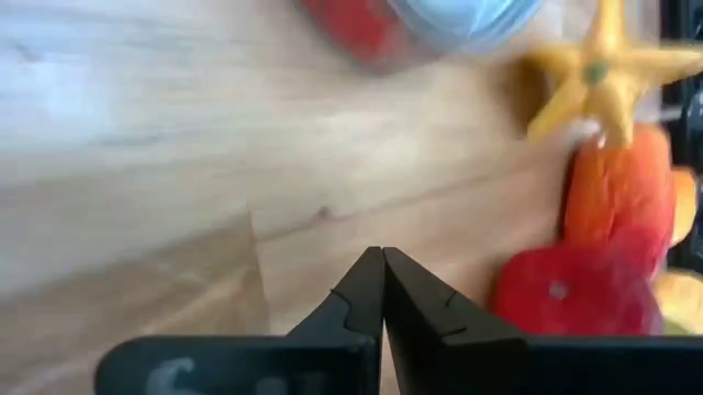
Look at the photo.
what's the real distance the spot at 677,23 to the spot at 107,179
Round it. Don't use digits.
Sixty-one centimetres.
The spot at 303,223 is how far from the camera? Round it. Don't use digits.
Eleven centimetres.
Between the spot at 364,233 and the spot at 107,179, what's closest to the camera?
The spot at 107,179.
In this picture, how far from the camera is the spot at 500,63? Round it. Don't use digits.
Eighteen centimetres.
Measure the straight-line distance from the spot at 495,88 to the spot at 303,223. Round it. Don't use digits.
Thirteen centimetres.
Which one is farther, camera-wise: the spot at 495,88 or the spot at 620,153?
The spot at 620,153.
What is the depth value of the spot at 677,23? Round it. Don't use digits.
Forty-three centimetres.
